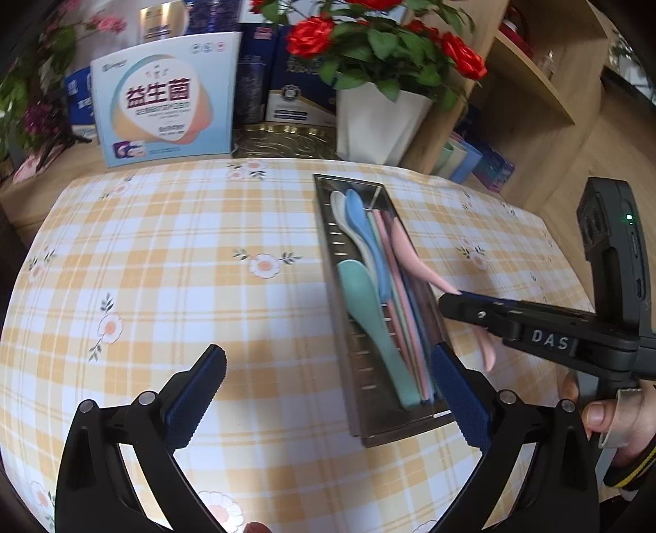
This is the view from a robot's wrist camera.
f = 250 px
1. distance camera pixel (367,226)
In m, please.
approx. 0.292 m
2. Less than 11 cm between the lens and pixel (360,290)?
no
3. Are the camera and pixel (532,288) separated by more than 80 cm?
no
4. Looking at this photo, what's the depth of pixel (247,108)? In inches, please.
approx. 17.6 in
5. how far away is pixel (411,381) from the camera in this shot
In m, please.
approx. 0.184 m
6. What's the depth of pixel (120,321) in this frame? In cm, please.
approx. 16.8 cm
